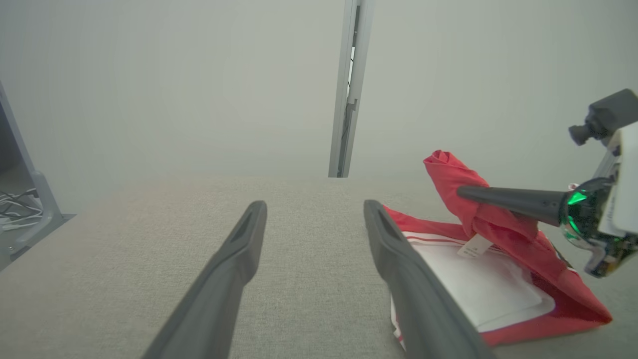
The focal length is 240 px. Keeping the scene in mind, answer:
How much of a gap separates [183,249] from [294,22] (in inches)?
24.22

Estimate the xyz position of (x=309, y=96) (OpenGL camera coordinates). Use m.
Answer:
(-0.030, 0.272, -0.706)

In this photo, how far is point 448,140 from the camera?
0.802m

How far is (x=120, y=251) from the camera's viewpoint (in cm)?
27.4

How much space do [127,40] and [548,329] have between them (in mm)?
961

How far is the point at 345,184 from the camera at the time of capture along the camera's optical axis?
481 mm

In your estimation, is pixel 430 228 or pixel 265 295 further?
pixel 430 228

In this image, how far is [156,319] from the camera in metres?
0.204

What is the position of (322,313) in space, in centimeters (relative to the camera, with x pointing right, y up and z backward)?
(0.2, -11.3, -22.3)

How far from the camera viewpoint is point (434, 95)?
2.416 ft

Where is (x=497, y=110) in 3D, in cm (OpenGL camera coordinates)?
(56.8, 25.7, -76.5)

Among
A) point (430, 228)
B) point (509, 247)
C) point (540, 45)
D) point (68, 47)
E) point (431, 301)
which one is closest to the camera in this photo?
point (431, 301)

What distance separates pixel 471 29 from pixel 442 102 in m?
0.203

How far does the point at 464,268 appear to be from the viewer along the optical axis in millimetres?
257

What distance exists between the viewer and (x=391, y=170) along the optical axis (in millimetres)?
840

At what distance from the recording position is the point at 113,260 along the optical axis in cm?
26.1

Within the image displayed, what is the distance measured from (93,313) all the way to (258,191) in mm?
268

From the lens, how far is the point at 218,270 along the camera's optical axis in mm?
68

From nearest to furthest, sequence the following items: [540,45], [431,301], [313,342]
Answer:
[431,301], [313,342], [540,45]

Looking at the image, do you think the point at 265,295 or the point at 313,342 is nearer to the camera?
the point at 313,342

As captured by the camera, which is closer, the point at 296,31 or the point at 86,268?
the point at 86,268

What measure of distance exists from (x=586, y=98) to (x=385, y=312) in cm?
105.5

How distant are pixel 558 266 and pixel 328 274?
0.719 feet
